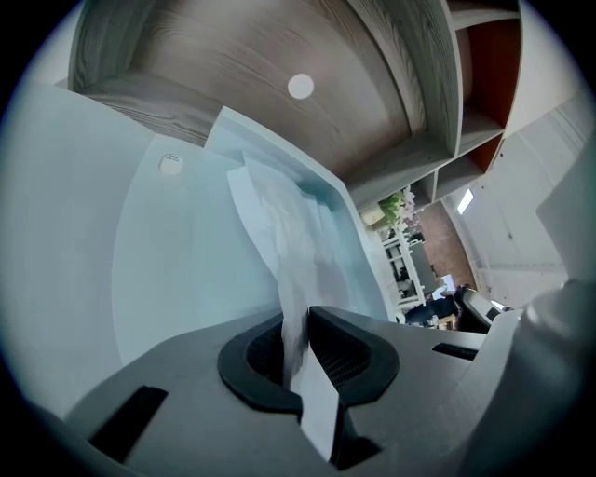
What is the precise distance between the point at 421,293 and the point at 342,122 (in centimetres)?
260.6

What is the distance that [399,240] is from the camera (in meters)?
2.084

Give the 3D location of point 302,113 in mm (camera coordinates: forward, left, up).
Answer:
(235, -5, 259)

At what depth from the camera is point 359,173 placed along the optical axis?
1.337ft

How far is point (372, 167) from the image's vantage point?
378 mm

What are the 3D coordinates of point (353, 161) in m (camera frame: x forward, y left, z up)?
(0.380, -0.162, 0.231)

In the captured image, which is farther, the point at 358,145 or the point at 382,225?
the point at 382,225

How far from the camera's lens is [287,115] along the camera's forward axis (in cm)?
23.4

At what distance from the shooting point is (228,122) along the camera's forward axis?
3.99 inches

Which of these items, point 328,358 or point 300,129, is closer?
point 328,358

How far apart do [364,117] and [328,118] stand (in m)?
0.091

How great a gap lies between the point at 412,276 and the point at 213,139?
2.743 m

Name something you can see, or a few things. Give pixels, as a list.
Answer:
- paper [280,232]
- folder [176,269]

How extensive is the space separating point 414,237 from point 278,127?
2876 millimetres

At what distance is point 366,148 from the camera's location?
1.112 feet

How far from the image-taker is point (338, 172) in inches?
16.28

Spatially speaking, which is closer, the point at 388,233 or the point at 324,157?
the point at 324,157

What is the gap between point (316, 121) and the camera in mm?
257
